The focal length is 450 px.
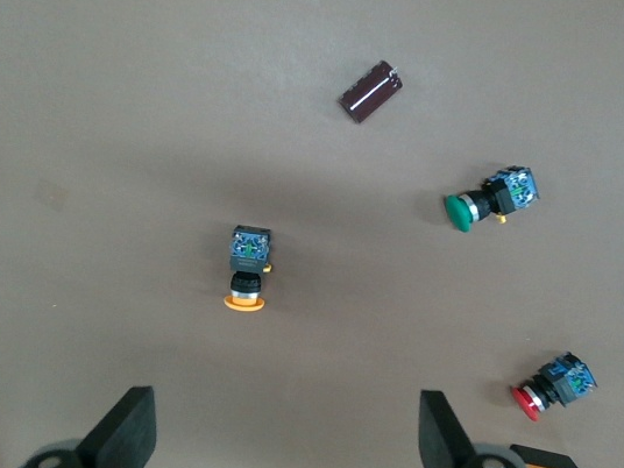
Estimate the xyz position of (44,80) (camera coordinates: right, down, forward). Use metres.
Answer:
(-0.244, -0.140, 0.413)

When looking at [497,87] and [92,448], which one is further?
[497,87]

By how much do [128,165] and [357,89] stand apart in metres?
0.227

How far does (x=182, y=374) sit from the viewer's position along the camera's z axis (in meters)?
0.487

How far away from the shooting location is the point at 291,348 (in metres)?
0.480

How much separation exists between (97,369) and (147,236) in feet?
0.532

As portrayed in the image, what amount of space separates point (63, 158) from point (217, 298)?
0.199 meters

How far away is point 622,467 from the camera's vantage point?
1.702 ft

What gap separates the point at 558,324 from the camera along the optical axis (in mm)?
474

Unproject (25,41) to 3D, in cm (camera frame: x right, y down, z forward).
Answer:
(-25.7, -17.2, 40.5)

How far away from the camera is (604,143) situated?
0.428 meters

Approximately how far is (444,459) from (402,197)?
34.1 centimetres

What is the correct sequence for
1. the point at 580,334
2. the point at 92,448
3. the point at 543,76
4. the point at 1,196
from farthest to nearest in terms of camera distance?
1. the point at 580,334
2. the point at 1,196
3. the point at 543,76
4. the point at 92,448

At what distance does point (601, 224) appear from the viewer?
447 millimetres

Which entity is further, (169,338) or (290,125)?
(169,338)

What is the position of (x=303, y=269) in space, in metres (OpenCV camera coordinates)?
(-0.009, 0.036, 0.458)

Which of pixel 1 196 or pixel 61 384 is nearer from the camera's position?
pixel 1 196

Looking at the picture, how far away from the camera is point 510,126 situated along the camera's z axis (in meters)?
0.424

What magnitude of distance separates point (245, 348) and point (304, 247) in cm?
12.9

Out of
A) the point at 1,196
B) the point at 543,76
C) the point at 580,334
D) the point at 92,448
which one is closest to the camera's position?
the point at 92,448

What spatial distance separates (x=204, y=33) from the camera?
15.88 inches

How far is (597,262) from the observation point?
45.7cm

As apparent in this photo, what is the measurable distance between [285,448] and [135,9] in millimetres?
474
